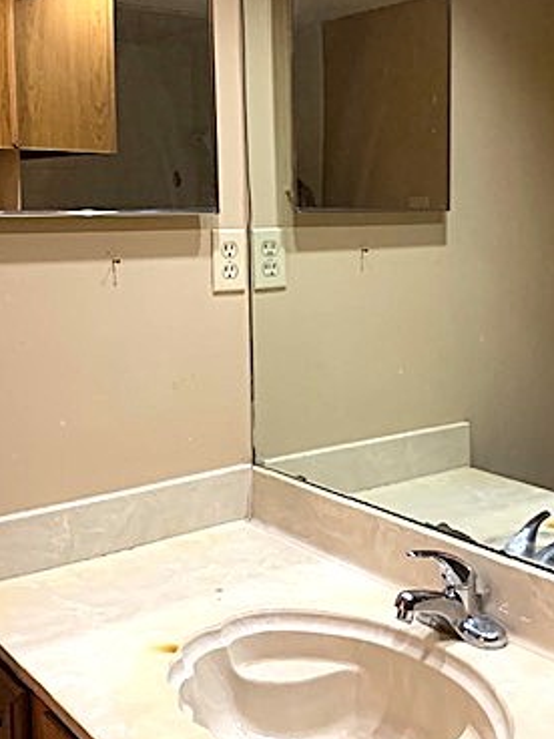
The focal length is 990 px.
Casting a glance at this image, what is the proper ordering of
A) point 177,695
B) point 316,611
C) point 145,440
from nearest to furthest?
1. point 177,695
2. point 316,611
3. point 145,440

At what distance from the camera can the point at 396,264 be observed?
1.87 metres

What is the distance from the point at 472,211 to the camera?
5.66 feet

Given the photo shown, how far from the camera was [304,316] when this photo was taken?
1960 mm

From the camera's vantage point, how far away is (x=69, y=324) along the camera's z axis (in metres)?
1.76

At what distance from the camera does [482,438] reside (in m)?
1.74

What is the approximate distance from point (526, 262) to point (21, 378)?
881 millimetres

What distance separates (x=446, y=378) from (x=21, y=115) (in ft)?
2.85

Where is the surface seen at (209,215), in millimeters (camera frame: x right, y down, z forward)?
(-128, -294, 1892)

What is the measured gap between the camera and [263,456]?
200cm

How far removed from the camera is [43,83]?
1668 millimetres

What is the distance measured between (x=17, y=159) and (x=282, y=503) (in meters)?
0.79

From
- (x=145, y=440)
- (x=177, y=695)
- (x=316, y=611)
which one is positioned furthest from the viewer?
(x=145, y=440)

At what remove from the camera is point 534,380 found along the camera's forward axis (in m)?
1.66

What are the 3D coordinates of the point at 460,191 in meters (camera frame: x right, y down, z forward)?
(0.33, -0.32, 1.74)

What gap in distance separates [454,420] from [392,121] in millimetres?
563

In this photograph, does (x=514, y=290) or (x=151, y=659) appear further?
(x=514, y=290)

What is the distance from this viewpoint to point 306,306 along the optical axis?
1.96 metres

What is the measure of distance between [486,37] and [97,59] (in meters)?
0.68

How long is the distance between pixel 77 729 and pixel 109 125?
991 millimetres

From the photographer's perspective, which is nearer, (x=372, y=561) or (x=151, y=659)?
(x=151, y=659)

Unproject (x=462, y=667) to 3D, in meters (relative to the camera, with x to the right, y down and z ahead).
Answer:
(0.25, 0.40, 1.35)
